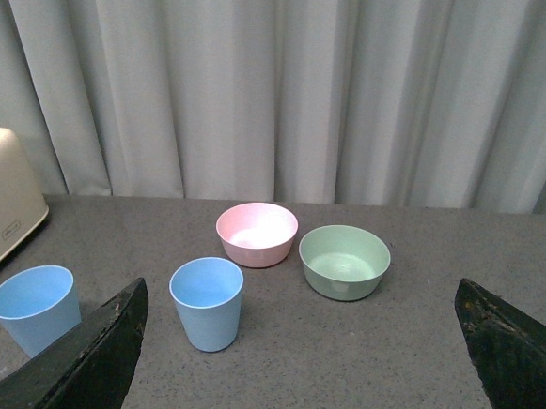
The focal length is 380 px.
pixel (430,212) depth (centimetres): 68
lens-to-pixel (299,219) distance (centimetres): 66
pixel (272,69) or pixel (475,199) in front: pixel (272,69)
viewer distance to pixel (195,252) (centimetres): 57
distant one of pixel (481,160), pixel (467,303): pixel (481,160)
